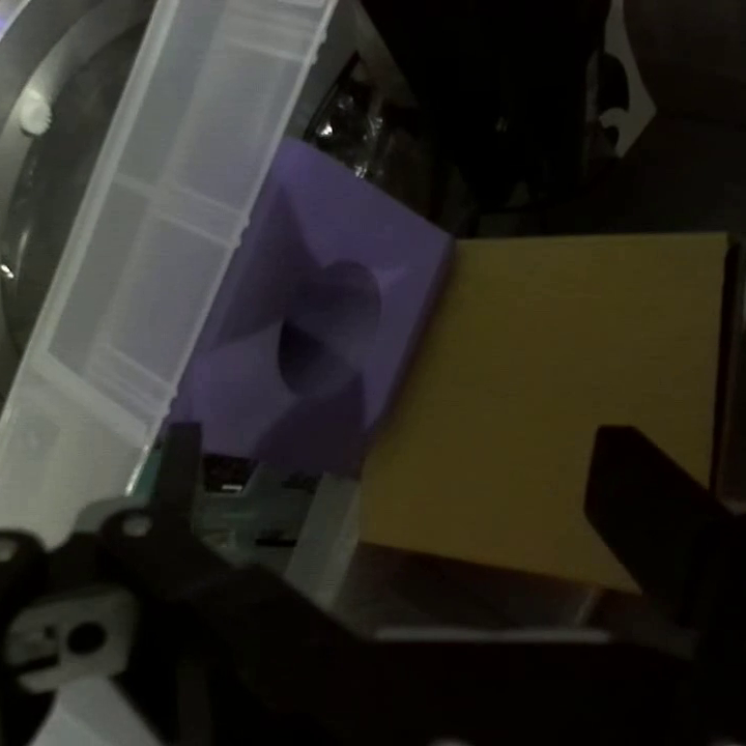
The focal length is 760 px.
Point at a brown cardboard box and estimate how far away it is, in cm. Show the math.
Position in the image: (584, 324)
Endpoints: (522, 570), (582, 237)
Size in the image = √((582 − 522)² + (570 − 237)²) = 338 px
True size ≈ 9.8 cm
Distance = focal length × true size / size in the image = 760 × 9.8 / 338 = 22.0 cm
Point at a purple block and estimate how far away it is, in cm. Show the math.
Position in the image: (336, 270)
Endpoints: (257, 460), (373, 187)
Size in the image = √((373 − 257)² + (460 − 187)²) = 297 px
True size ≈ 7.5 cm
Distance = focal length × true size / size in the image = 760 × 7.5 / 297 = 19.2 cm
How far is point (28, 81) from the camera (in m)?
0.205
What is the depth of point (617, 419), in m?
0.209
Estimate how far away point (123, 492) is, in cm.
17.2
